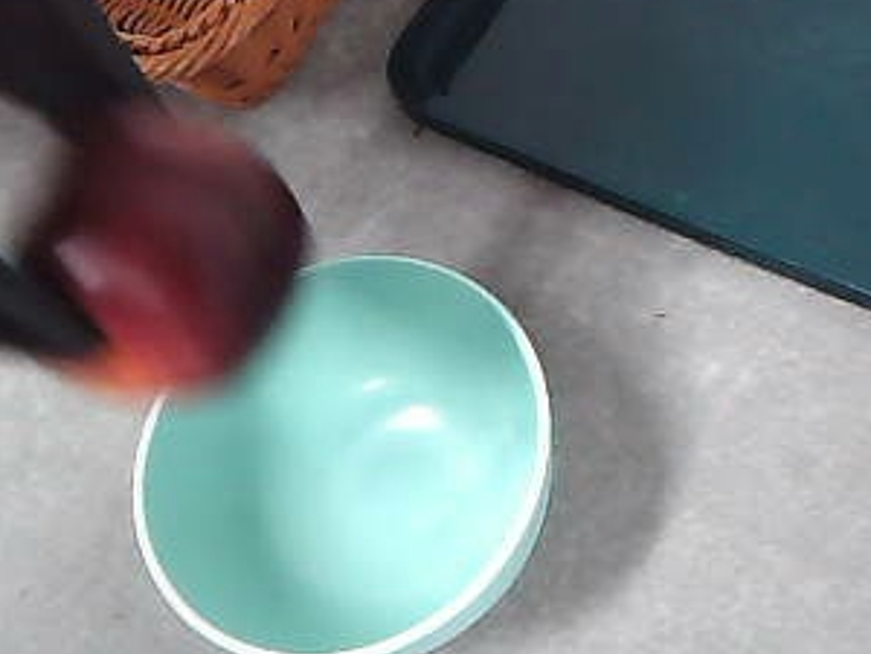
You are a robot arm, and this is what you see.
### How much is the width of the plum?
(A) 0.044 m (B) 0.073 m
A

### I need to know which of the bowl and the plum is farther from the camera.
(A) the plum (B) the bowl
B

